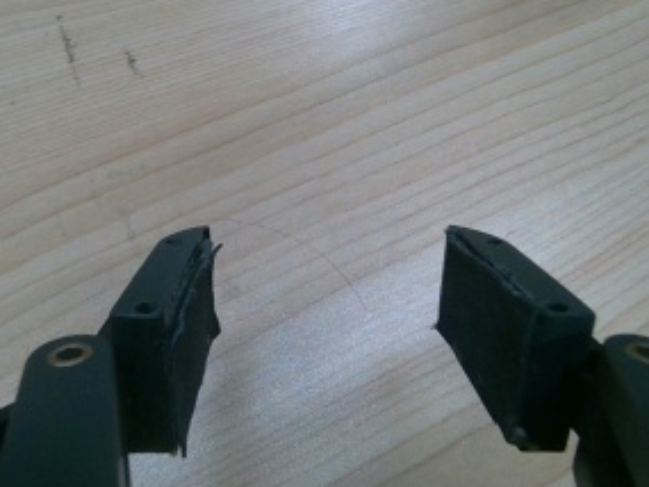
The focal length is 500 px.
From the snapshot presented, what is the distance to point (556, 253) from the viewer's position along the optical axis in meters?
0.154

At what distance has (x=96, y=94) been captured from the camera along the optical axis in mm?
171

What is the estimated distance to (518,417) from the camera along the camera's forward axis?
7.8 cm

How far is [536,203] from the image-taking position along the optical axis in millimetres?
162

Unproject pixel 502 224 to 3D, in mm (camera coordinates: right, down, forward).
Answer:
(54, -6, 157)

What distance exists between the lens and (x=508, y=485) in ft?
0.404

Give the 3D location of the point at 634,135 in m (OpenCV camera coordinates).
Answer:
(0.105, -0.037, 0.177)

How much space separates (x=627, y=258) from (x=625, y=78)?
7.6 centimetres

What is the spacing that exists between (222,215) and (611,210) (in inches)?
4.79

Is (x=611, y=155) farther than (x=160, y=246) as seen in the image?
Yes

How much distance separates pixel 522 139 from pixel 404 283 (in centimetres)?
7.0

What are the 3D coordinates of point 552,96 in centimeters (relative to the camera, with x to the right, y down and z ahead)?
(8.1, -5.3, 18.3)

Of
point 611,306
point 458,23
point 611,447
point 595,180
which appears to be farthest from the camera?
point 458,23

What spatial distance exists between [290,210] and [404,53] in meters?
0.082

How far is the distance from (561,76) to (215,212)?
5.36 inches

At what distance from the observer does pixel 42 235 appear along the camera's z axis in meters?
0.144

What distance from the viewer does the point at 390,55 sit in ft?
0.618

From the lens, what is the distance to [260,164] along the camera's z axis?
0.530 feet

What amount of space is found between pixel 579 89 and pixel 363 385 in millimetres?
135

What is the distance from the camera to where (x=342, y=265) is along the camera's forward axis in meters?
0.147

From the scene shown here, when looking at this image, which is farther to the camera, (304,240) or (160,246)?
(304,240)

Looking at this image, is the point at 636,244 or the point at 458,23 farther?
the point at 458,23

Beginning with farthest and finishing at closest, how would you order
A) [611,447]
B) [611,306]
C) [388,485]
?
[611,306] > [388,485] > [611,447]
